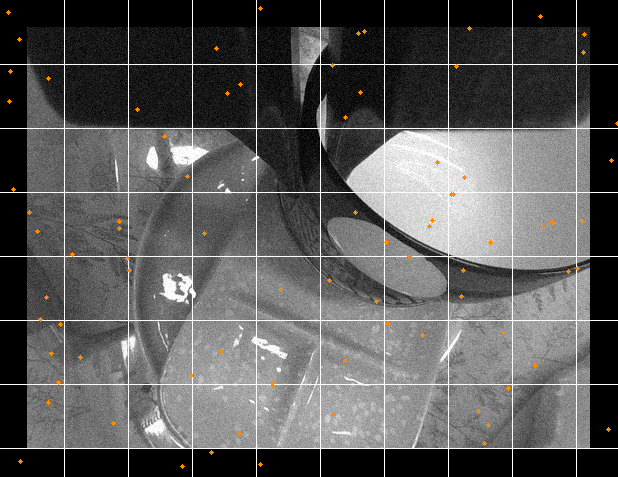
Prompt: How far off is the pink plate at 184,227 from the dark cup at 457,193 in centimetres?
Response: 15.5 cm.

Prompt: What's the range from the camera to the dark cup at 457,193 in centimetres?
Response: 15.2 cm.

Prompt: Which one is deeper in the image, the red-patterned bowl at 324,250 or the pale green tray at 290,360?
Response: The pale green tray.

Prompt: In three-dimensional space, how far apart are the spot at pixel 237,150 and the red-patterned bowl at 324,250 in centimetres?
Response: 11.7 cm.

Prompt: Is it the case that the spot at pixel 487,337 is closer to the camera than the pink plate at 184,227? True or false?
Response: False.

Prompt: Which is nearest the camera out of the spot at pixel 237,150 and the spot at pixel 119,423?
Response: The spot at pixel 119,423.

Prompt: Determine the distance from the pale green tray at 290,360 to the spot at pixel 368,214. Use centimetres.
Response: 11.7 cm.

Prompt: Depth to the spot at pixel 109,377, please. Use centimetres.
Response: 19.4 cm.

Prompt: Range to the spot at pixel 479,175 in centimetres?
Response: 15.2 cm.

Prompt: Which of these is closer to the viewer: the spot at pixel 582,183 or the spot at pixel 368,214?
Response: The spot at pixel 368,214.

